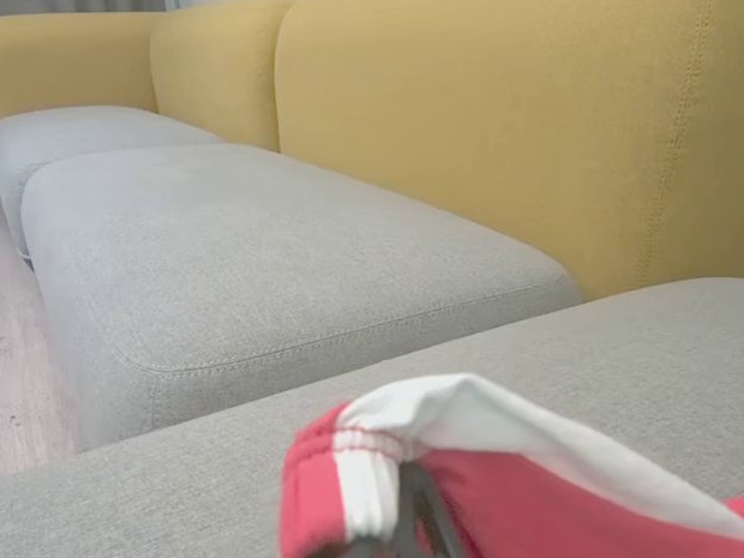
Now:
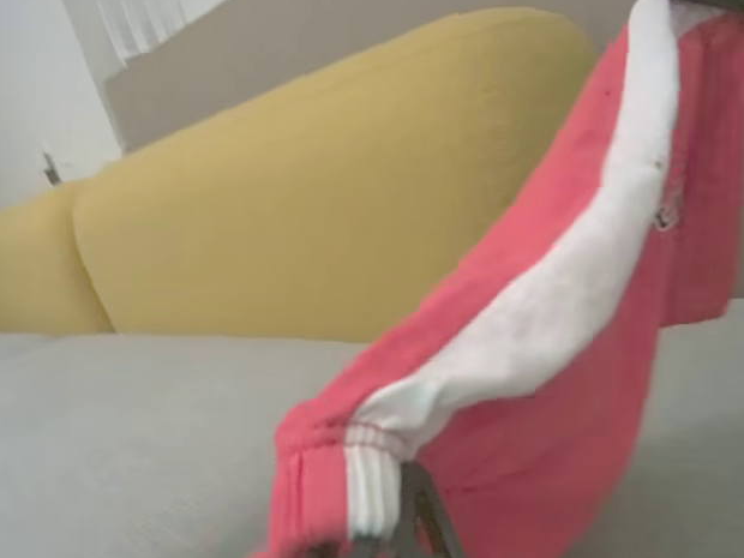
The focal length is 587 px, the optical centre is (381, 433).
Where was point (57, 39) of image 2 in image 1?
out of view
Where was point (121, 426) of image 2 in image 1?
[271, 227]
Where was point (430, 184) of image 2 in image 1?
[614, 99]
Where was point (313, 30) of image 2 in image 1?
out of view
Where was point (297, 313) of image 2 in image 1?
[448, 186]
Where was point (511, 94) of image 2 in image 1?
[726, 35]
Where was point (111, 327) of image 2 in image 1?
[277, 145]
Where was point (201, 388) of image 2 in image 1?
[344, 219]
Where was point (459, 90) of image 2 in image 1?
[677, 15]
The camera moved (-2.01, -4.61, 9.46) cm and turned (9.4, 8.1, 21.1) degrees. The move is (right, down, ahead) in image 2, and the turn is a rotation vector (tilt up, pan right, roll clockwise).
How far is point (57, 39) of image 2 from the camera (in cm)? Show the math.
Match in image 1: out of view, so can't triangulate
Estimated depth ≈ 152.1 cm
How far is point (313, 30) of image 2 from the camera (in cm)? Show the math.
Match in image 1: out of view, so can't triangulate
Estimated depth ≈ 102.6 cm
